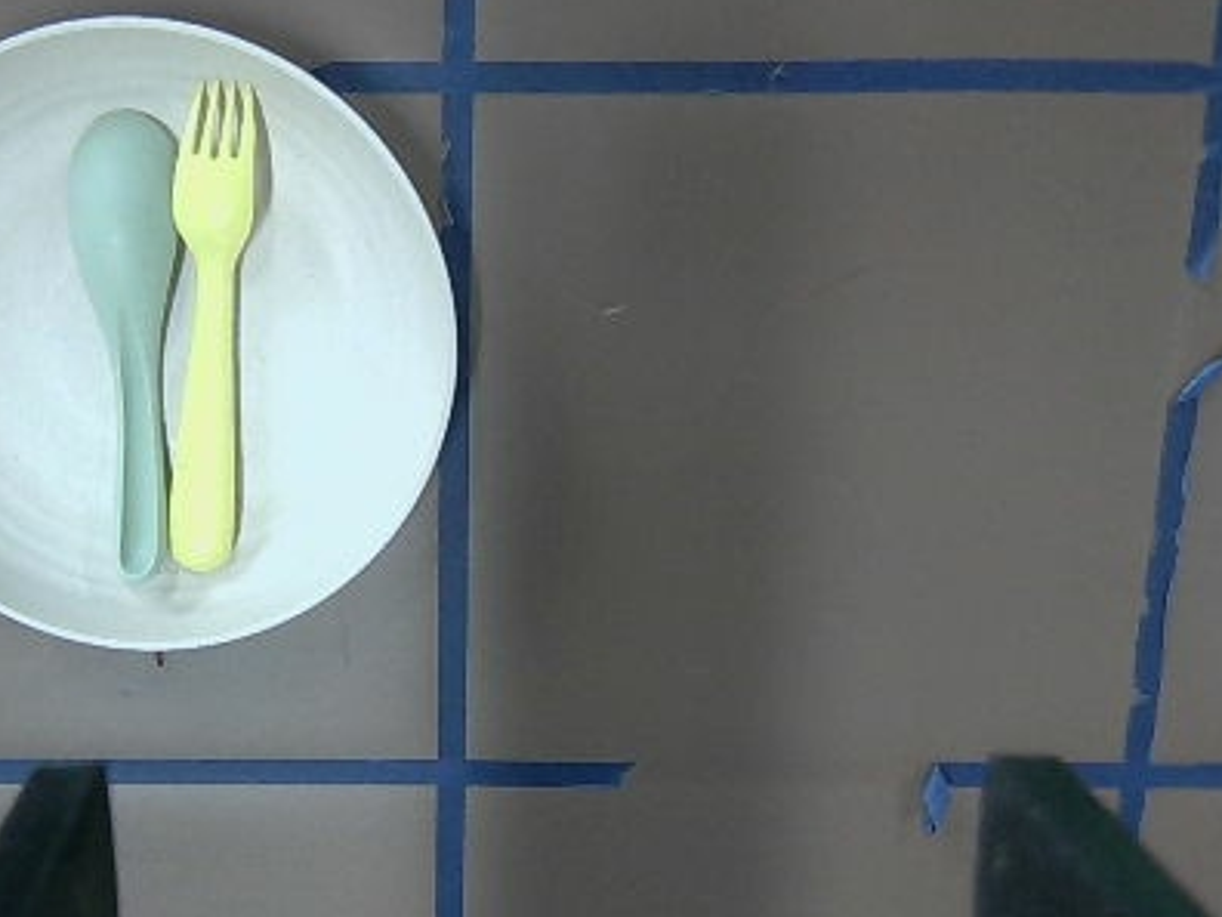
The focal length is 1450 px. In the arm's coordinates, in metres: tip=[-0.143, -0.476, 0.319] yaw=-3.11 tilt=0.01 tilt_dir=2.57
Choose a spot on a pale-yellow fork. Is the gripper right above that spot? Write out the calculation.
Pale-yellow fork: pixel (205, 328)
Spot straight below the gripper: (491, 359)
Gap right in the image: about -0.091 m
Gap up in the image: about 0.013 m
Image right, in the arm's axes = (cos(yaw), sin(yaw)) = (cos(-3.11), sin(-3.11)) = (-1.000, -0.032)
Image up, in the arm's axes = (-sin(yaw), cos(yaw)) = (0.032, -1.000)
Move = gap right * image right + gap up * image up = -0.091 * (-1.000, -0.032) + 0.013 * (0.032, -1.000) = (0.091, -0.010) m
Goal = tip + move = (-0.143, -0.476) + (0.091, -0.010) = (-0.052, -0.486) m
Distance to move = sqrt(0.091^2 + (-0.010)^2) = 0.092 m
Lined up (within 0.02 m)? 0.092 >= 0.02, so no
